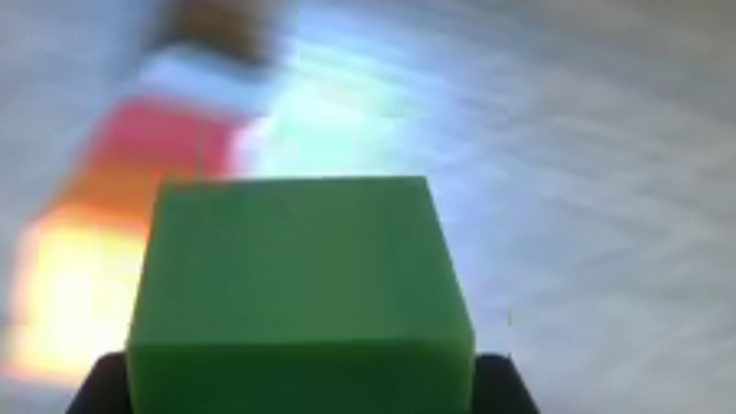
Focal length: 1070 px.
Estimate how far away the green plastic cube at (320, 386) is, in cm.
8.2
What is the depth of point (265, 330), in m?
0.082
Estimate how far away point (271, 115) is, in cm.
23.3
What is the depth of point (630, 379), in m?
0.246
